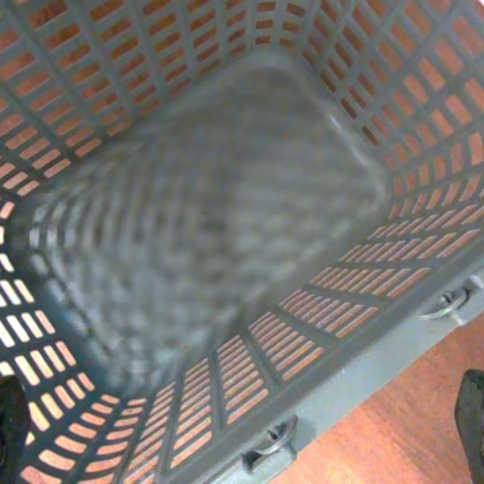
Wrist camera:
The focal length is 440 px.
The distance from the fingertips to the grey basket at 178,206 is 37 cm.
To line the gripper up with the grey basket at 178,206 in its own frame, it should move 7 cm left and 9 cm down.
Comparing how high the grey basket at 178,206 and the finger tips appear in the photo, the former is higher.
